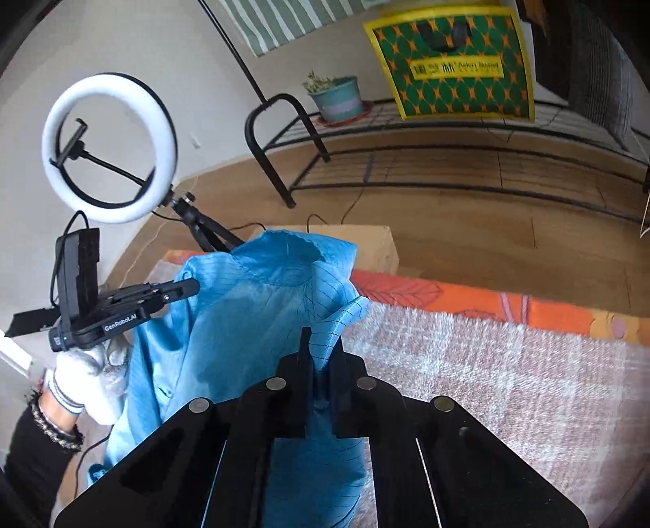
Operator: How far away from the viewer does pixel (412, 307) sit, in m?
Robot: 0.163
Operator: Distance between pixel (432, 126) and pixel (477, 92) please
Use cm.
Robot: 15.4
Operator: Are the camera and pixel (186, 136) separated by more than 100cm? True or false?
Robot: true
